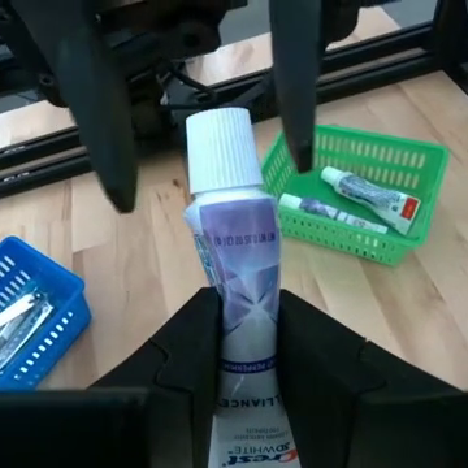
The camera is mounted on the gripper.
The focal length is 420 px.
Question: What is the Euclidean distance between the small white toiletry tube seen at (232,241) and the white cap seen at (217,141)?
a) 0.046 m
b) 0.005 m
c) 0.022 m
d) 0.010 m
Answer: c

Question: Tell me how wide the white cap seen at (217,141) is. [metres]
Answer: 0.015 m.

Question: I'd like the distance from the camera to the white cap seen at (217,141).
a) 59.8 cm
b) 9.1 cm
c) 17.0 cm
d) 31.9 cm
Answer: b

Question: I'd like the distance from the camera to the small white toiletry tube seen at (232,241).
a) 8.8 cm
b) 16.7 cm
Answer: a

